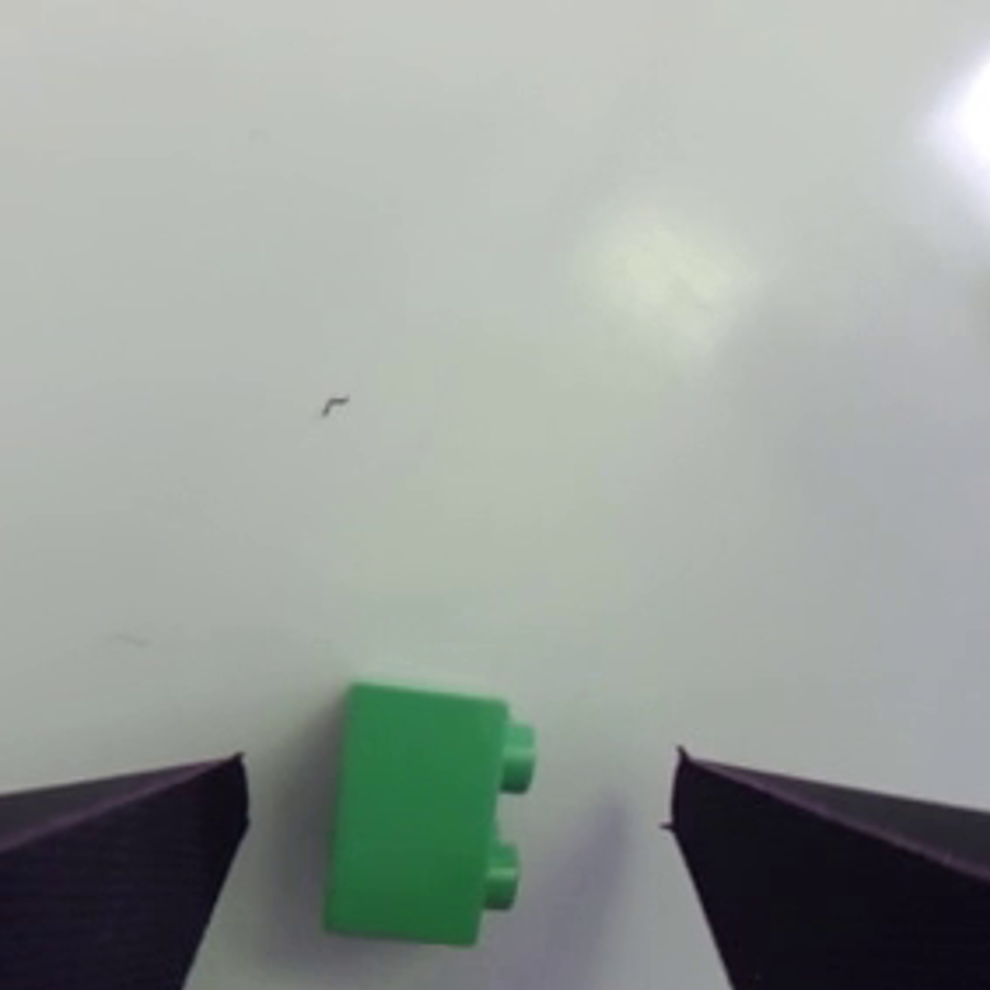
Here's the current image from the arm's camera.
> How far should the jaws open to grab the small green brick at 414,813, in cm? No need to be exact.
Roughly 2 cm.
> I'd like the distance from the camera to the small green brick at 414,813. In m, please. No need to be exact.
Looks like 0.09 m.
